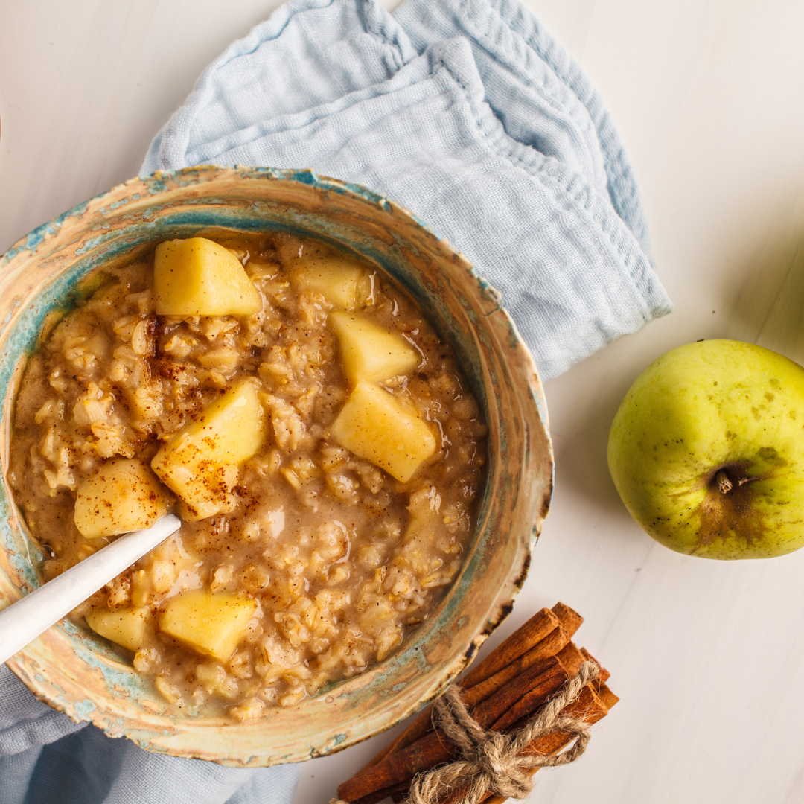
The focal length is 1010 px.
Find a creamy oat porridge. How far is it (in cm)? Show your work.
Pixel: (250, 462)
Opposite edges: (133, 265), (371, 663)
Size in the image = √((371 - 133)² + (663 - 265)²) = 464 px
Actual size ≈ 13.3 cm
Depth = focal length × actual size / size in the image = 1010 × 13.3 / 464 = 29.0 cm
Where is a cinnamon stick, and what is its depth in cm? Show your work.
Pixel: (502, 659)
Opposite edges: (360, 772), (574, 613)
Size in the image = √((574 - 360)² + (772 - 613)²) = 267 px
Actual size ≈ 8.8 cm
Depth = focal length × actual size / size in the image = 1010 × 8.8 / 267 = 33.3 cm
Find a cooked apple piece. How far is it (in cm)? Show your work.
Pixel: (212, 452)
Opposite edges: (182, 516), (254, 389)
Size in the image = √((254 - 182)² + (516 - 389)²) = 146 px
Actual size ≈ 4.1 cm
Depth = focal length × actual size / size in the image = 1010 × 4.1 / 146 = 28.4 cm
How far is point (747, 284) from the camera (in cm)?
34.7
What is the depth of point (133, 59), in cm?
33.2
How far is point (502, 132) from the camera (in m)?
0.34
